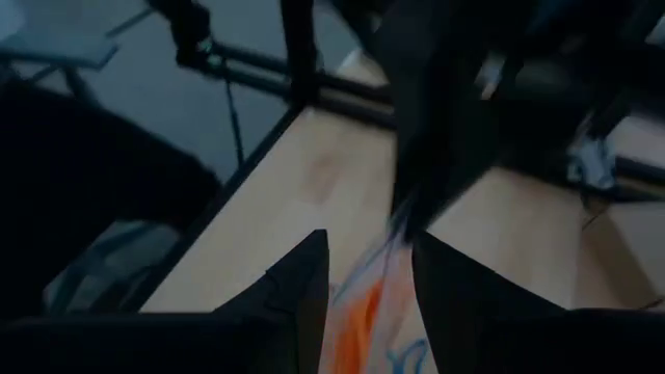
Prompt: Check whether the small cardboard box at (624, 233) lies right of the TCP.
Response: yes

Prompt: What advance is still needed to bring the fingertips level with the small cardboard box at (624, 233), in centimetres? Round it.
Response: 22 cm

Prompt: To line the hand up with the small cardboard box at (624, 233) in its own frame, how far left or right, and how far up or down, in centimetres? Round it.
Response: right by 29 cm, down by 11 cm

